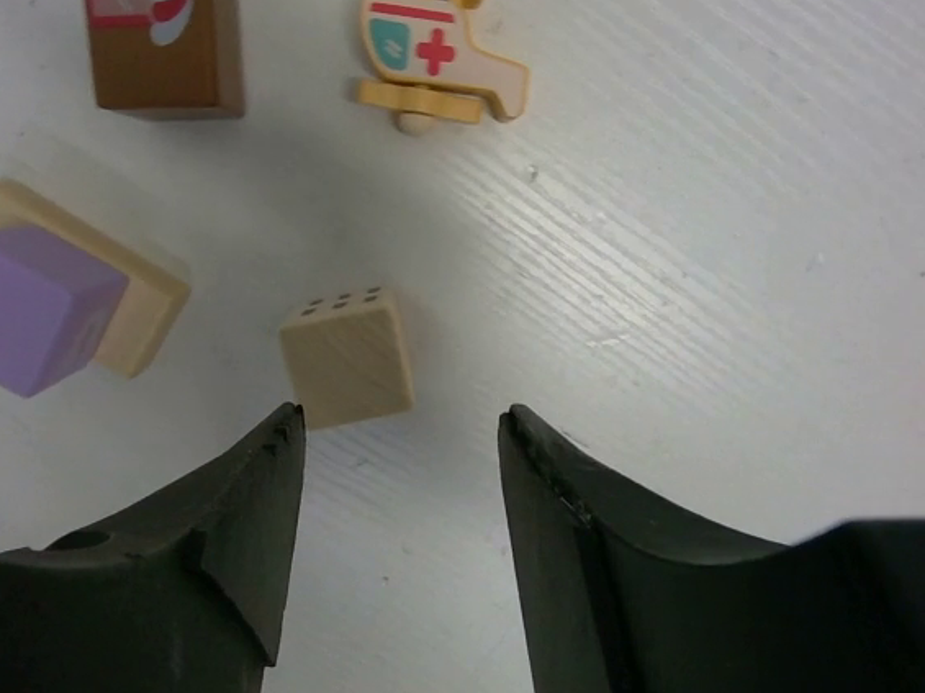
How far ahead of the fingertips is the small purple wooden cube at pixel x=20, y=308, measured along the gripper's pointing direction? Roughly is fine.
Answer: Approximately 0.02 metres
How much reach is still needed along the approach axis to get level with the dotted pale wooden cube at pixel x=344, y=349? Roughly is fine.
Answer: Approximately 0.02 metres
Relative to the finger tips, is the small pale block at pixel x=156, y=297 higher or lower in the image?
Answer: Higher
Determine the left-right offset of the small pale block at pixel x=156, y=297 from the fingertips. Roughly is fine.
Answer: Left by 0.07 metres
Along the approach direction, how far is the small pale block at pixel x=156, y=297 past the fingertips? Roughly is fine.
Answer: Approximately 0.04 metres
